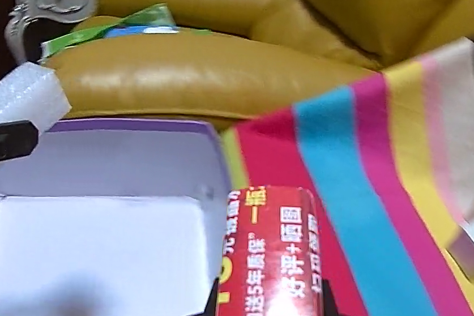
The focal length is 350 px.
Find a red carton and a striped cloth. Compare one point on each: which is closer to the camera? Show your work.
Red carton: pixel (268, 281), depth ≈ 9.2 cm
Striped cloth: pixel (380, 213), depth ≈ 31.8 cm
Depths: 9.2 < 31.8
Closer to the camera: red carton
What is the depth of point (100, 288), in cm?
30.8
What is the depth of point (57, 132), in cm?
31.0
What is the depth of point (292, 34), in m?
0.73
